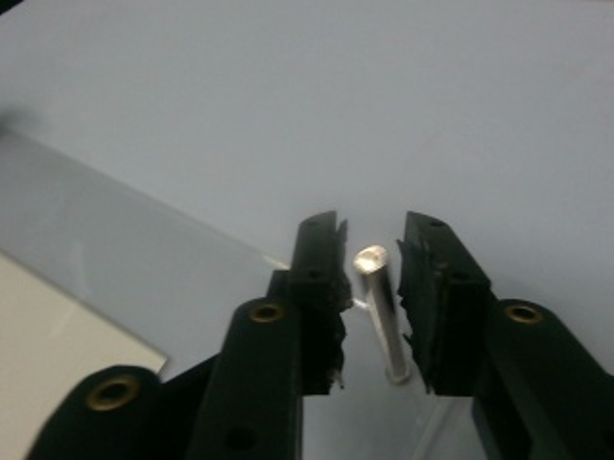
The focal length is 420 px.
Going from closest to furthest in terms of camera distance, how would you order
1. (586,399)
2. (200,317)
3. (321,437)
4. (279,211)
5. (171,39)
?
(586,399)
(321,437)
(200,317)
(279,211)
(171,39)

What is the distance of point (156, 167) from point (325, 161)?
9.5 cm

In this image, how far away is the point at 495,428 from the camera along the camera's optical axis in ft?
0.20

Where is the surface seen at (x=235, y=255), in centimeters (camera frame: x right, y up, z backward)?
(-3.0, -1.1, -17.6)

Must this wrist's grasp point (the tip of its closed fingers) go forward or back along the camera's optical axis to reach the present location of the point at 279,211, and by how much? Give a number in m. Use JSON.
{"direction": "forward", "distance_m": 0.073}

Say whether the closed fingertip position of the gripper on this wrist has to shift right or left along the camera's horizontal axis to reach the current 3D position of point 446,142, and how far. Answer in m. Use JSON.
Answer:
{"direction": "right", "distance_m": 0.047}

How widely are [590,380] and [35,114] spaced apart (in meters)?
0.35

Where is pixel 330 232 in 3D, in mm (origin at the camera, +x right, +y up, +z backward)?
(5, -1, -90)

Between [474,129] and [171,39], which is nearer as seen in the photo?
[474,129]

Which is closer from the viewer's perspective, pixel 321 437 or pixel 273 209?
pixel 321 437

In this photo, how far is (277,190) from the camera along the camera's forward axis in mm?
192

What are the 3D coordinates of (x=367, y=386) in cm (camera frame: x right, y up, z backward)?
(1.9, -4.9, -13.0)

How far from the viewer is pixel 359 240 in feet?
0.54

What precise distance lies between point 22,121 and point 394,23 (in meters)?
0.26

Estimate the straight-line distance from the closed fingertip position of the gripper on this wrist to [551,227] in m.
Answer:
0.08

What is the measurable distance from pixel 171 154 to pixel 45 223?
7.4cm

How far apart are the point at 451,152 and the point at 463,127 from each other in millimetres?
17

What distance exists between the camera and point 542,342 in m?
0.06

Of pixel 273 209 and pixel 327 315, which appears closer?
pixel 327 315

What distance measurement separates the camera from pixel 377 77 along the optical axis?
0.22 metres

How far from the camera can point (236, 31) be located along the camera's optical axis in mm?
299

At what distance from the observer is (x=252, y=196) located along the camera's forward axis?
194 mm

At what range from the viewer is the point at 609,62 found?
0.18m

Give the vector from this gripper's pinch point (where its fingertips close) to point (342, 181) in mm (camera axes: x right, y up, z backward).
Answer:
(1, 28, -73)

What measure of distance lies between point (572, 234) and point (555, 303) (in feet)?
0.09

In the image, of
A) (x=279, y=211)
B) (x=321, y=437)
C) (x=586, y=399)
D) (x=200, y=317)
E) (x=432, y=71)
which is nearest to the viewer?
(x=586, y=399)

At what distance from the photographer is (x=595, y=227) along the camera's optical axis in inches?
5.47
